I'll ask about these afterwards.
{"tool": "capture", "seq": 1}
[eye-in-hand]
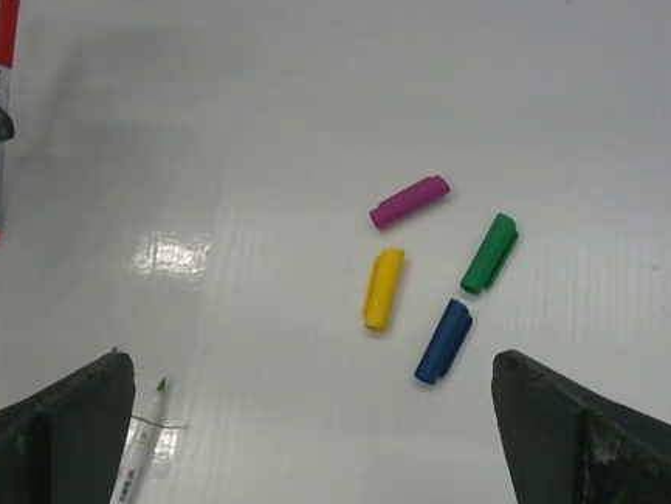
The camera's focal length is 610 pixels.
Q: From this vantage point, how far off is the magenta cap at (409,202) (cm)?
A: 31.7 centimetres
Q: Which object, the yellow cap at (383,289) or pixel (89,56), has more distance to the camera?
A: pixel (89,56)
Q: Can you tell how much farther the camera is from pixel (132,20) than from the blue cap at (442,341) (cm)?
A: 10.9 centimetres
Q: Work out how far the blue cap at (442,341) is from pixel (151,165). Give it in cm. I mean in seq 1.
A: 19.4 centimetres
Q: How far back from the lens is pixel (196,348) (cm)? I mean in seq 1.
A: 30.9 centimetres
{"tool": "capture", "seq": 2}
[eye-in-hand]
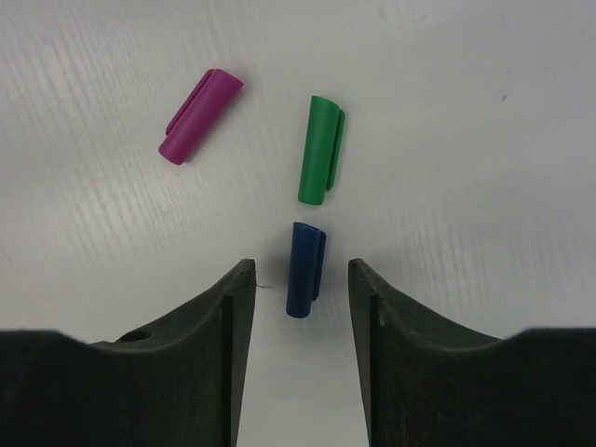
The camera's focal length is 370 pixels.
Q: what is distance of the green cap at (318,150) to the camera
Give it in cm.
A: 14.3 centimetres
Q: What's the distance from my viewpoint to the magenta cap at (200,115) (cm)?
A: 14.1 centimetres
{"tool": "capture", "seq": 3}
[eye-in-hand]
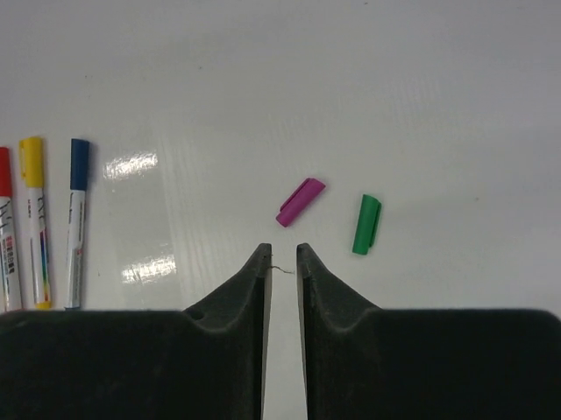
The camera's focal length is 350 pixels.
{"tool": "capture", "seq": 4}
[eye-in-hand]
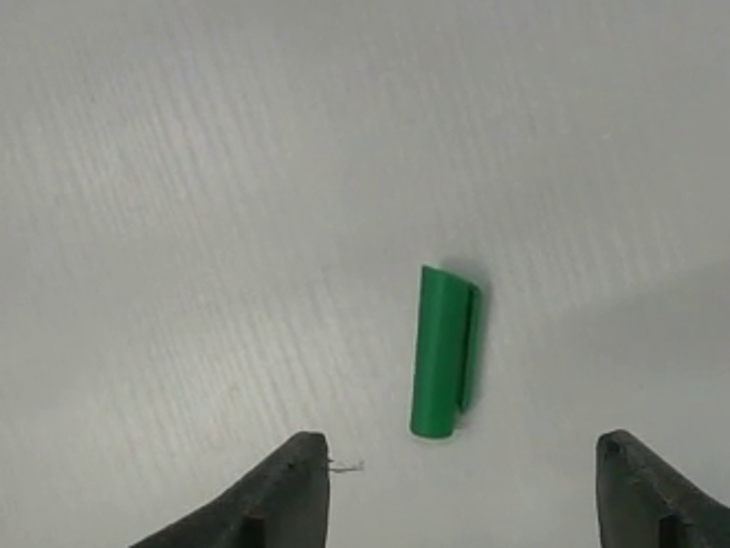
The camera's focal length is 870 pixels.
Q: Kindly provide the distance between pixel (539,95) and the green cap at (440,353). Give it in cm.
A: 6.6 centimetres
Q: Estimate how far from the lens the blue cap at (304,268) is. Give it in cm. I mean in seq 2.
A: 15.5 centimetres
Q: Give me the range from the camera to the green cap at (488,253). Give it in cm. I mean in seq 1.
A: 30.0 centimetres
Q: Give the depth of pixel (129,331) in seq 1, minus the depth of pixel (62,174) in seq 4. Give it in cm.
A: 6.6 centimetres
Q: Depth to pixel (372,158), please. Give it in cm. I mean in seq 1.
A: 33.7 centimetres
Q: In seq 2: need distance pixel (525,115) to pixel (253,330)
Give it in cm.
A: 14.9 centimetres
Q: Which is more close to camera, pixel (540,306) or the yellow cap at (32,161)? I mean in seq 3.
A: pixel (540,306)
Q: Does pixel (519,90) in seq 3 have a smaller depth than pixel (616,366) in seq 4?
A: nope
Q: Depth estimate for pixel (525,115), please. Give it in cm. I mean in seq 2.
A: 14.9 centimetres
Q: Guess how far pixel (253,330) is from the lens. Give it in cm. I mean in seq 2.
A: 17.0 centimetres
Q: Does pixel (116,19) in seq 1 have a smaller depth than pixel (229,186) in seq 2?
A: nope
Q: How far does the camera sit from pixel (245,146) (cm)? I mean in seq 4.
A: 23.2 centimetres
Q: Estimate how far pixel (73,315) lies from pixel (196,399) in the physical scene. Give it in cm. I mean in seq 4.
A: 4.3 centimetres
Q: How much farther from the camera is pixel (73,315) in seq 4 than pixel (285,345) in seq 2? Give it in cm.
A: 8.0 centimetres
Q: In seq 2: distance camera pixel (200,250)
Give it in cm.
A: 16.1 centimetres
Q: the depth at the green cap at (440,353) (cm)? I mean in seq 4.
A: 20.8 centimetres
